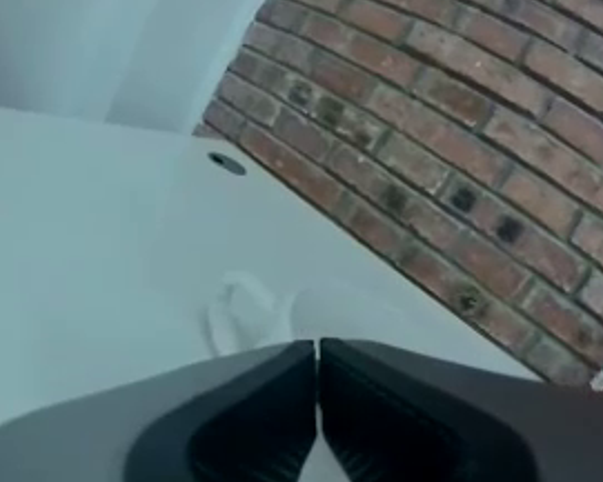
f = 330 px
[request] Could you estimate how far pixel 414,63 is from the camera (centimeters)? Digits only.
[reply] 46
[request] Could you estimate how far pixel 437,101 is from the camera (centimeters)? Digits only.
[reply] 45
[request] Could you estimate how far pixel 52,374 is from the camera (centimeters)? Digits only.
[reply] 14
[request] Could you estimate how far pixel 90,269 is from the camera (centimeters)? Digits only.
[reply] 21
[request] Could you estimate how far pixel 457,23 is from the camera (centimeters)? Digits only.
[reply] 42
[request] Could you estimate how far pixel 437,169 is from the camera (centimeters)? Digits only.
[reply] 47
